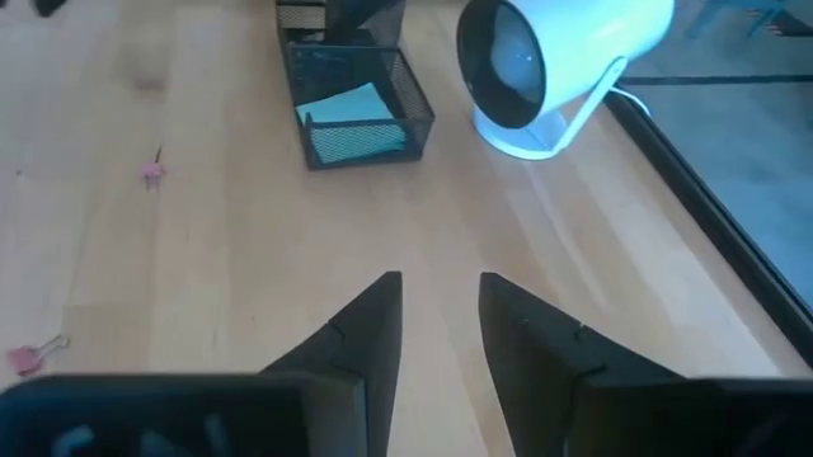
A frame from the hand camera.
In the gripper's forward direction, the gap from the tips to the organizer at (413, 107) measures 28.4 cm.
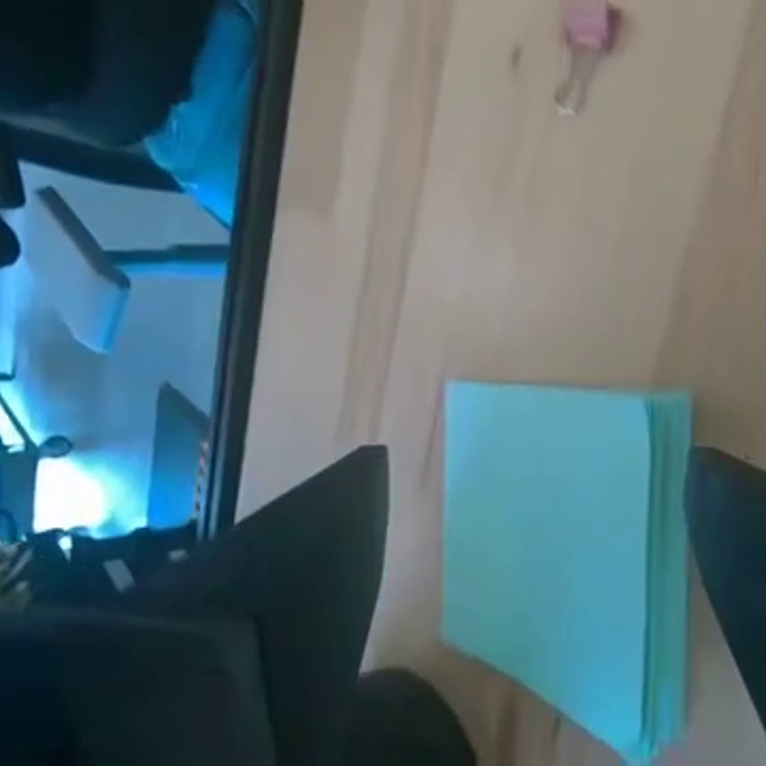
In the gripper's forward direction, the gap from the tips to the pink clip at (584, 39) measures 9.4 cm.
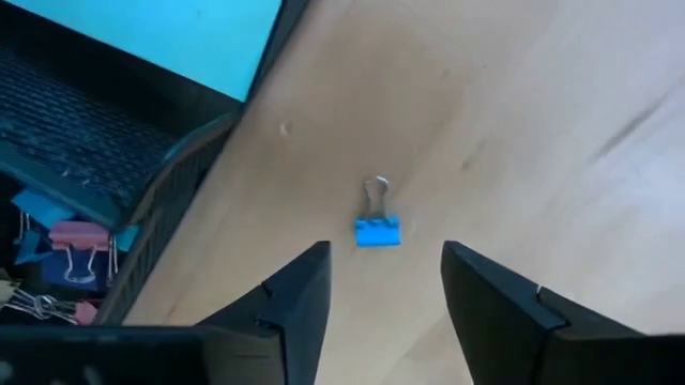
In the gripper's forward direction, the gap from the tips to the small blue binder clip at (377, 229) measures 2.0 cm.
